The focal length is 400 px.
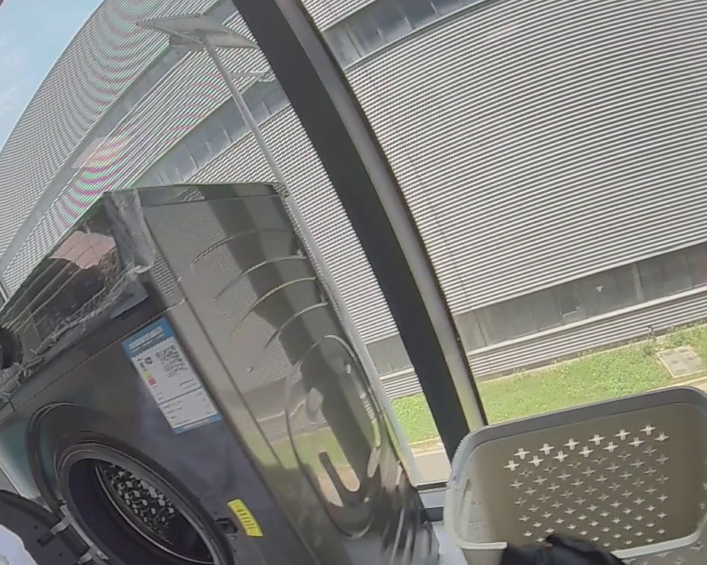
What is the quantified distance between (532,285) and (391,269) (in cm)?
32.3

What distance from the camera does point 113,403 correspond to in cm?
39.6

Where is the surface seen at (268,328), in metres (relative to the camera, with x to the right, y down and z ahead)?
(-0.101, 0.053, 0.468)

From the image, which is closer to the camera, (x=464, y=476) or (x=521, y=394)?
(x=464, y=476)

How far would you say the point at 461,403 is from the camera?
723mm

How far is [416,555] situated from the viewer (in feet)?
2.066

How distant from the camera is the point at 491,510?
23.65 inches

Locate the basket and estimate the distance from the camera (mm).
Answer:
(625, 485), 533 mm

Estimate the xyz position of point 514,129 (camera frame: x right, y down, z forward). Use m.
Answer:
(0.310, -0.304, 0.760)

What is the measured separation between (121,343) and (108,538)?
18.14 inches

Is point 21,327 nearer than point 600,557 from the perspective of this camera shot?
No

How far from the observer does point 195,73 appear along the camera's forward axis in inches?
33.08

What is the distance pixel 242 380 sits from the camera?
38.9 centimetres

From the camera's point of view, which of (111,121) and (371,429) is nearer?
(371,429)

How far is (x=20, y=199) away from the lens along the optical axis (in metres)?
1.115

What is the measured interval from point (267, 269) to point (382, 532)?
435 mm

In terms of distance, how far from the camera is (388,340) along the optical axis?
0.859 meters

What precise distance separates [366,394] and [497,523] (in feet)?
1.118
